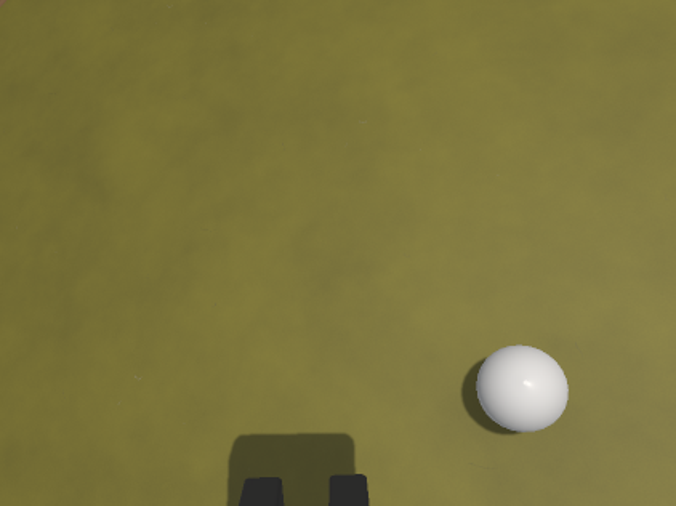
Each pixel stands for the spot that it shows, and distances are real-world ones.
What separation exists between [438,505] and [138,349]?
0.669 feet

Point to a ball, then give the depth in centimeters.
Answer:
(523,388), 20.0 centimeters

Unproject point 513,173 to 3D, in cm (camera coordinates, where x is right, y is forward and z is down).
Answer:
(10.2, 28.2, -4.5)

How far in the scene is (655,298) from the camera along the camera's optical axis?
0.237 m

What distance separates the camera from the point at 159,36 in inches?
16.02

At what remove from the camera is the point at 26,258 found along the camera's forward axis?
354 millimetres

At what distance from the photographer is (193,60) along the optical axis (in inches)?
15.20

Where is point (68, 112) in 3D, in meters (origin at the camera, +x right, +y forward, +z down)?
(-0.225, 0.402, -0.114)

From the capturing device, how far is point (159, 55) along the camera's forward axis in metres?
0.398

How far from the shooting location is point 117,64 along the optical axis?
0.407 m

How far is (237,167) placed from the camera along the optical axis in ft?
1.099

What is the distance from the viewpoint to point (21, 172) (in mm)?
390
